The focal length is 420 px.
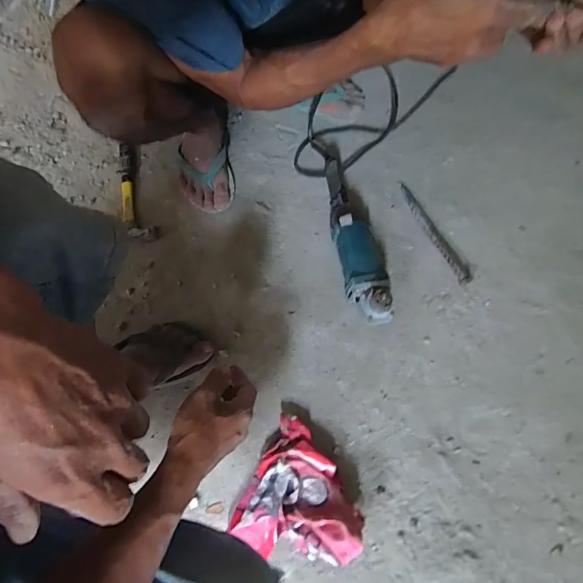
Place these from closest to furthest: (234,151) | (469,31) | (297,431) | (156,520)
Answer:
(156,520) → (469,31) → (297,431) → (234,151)

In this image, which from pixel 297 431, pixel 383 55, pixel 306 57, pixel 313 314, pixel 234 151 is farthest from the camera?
pixel 234 151

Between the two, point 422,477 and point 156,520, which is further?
point 422,477

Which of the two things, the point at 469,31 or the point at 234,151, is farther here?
the point at 234,151

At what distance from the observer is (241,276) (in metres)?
0.76

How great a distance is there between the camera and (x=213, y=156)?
76.8 centimetres

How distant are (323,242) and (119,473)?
2.003 feet

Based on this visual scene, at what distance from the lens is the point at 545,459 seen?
68.3 cm

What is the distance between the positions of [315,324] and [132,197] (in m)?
0.42

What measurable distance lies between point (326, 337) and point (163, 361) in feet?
0.90

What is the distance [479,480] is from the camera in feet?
2.21

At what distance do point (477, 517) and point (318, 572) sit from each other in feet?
0.82

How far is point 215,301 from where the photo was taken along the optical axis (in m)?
0.74

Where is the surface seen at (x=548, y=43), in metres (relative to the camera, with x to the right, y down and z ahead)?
(0.251, -0.245, 0.430)

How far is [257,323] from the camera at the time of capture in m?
0.73

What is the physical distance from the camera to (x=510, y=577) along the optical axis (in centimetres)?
63.5

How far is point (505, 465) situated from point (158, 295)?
62.7cm

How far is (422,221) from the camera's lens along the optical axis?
804 millimetres

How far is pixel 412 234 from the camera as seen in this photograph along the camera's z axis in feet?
2.61

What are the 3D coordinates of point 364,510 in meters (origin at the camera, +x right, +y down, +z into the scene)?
(0.107, 0.330, 0.650)

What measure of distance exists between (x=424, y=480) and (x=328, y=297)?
0.32 meters

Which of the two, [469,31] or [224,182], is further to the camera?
[224,182]

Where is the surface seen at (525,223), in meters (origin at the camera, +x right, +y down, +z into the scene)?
(0.434, -0.129, 0.820)
